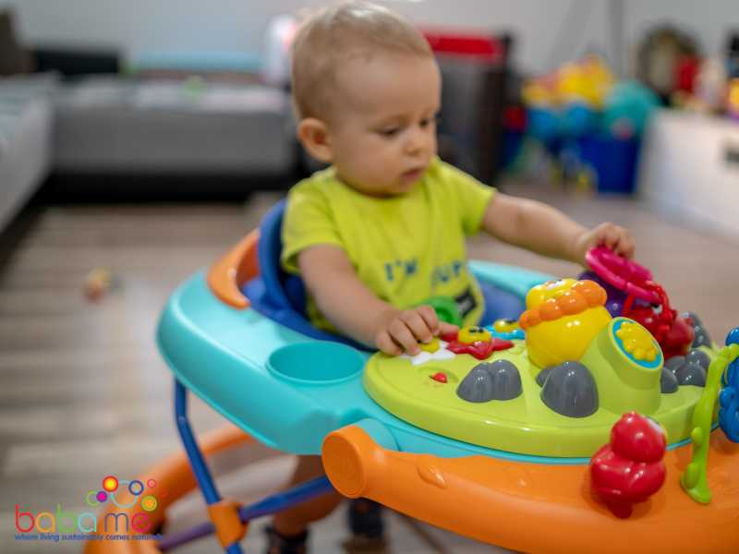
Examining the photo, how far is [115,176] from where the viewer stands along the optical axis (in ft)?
8.41

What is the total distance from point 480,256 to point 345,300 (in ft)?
3.91

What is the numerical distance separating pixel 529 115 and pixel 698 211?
2.65 ft

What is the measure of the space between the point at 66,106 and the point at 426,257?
2.09 meters

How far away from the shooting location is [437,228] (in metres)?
0.81

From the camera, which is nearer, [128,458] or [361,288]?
[361,288]

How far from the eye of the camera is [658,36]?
3.35 meters

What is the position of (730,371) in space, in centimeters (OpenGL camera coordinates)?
(22, -6, -46)

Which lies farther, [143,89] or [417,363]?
[143,89]

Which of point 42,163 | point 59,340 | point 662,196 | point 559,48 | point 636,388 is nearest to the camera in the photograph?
point 636,388

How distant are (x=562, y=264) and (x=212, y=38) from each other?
3.40m

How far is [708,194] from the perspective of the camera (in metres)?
2.55

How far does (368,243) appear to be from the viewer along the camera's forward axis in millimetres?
753

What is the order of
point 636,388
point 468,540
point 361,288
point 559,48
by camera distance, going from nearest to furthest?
point 636,388, point 361,288, point 468,540, point 559,48

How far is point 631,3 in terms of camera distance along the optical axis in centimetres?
384

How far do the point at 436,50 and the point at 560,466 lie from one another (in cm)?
278

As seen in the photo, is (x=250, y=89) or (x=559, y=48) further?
(x=559, y=48)

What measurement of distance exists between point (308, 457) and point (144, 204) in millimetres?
2064

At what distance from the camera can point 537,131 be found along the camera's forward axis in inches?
119

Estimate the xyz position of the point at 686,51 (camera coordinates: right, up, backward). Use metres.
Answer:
(1.39, 0.99, -3.24)

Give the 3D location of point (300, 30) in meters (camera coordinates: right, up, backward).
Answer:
(-0.07, 0.25, -0.75)

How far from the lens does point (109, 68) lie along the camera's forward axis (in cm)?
338

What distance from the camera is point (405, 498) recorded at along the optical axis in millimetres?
447
